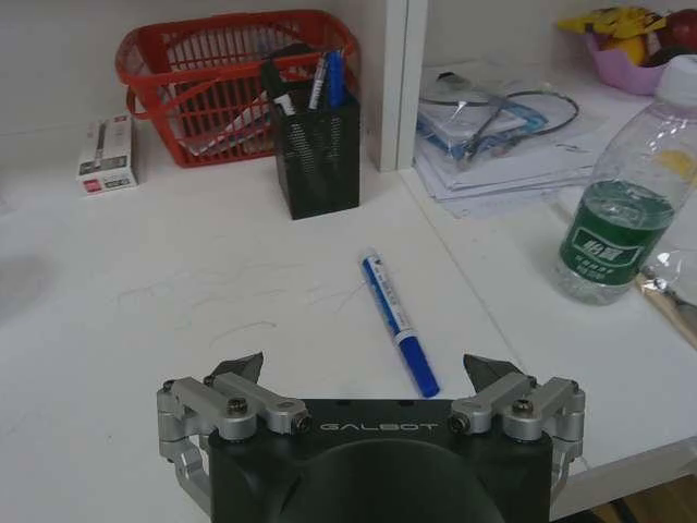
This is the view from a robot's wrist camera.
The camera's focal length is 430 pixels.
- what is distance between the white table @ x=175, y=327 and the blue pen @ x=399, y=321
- roughly 6.9 inches
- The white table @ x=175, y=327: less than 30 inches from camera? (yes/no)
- yes
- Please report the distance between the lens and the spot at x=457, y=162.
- roughly 18.3 inches
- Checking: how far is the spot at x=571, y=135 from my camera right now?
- roughly 20.2 inches
